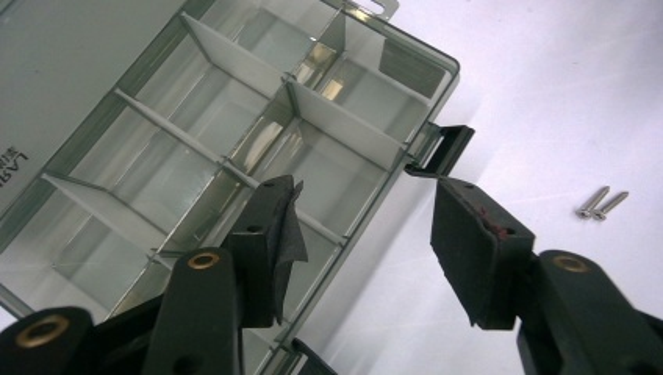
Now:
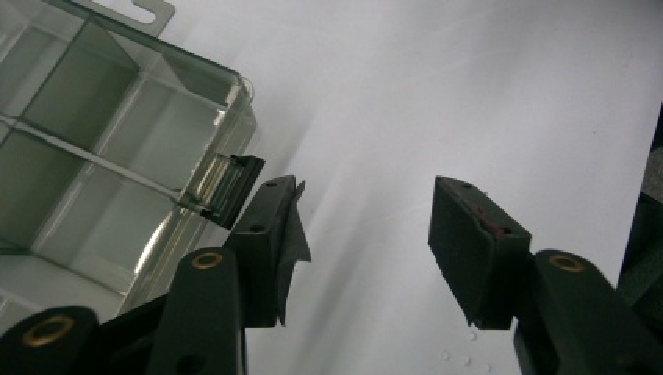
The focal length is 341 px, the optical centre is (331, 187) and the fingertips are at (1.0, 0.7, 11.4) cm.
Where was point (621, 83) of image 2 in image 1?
out of view
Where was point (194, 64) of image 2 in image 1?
[416, 50]
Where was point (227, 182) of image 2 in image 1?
[431, 145]
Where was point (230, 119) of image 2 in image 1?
[441, 96]
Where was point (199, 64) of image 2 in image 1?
[421, 50]
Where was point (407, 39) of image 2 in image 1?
[567, 50]
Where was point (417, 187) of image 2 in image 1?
[562, 178]
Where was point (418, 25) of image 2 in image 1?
[579, 39]
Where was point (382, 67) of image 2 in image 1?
[542, 72]
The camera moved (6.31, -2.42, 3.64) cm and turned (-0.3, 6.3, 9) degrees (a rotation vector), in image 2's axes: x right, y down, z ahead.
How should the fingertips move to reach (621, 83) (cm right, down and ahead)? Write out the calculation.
Match in image 1: out of view, so can't triangulate
Estimated depth ~ 18.1 cm
Right of the camera ~ 15.6 cm
Down from the camera ~ -5.6 cm
From the fingertips = (right, down, depth) - fingertips = (15.6, -5.6, 18.1) - (1.0, 0.7, 11.4) = (14.6, -6.3, 6.7) cm
Would the fingertips close on that exact spot? no
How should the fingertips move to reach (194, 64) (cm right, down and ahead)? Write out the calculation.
Match in image 1: (416, 50)
Lens distortion: small
Without the rotation = (416, 50) rotated by (0.3, -6.3, -9) degrees = (355, 42)
Parallax in x = 355 - 194 = 161 px
Pixels from centre = 355 - 331 = 24 px
Depth = (focal length * move right - pixels from centre * move ahead) / parallax = (341 * 6.31 - 24 * 3.64) / 161 = (2151.71 - 87.36) / 161 = 2064.35 / 161 = 12.8 cm
Right of the camera = (x - centre x) * depth / focal length = (194 - 331) * 12.8 / 341 = -5.1 cm
Down from the camera = (y - centre y) * depth / focal length = (64 - 187) * 12.8 / 341 = -4.6 cm
From the fingertips = (right, down, depth) - fingertips = (-5.1, -4.6, 12.8) - (1.0, 0.7, 11.4) = (-6.1, -5.3, 1.4) cm
Would the fingertips close on that exact spot? no
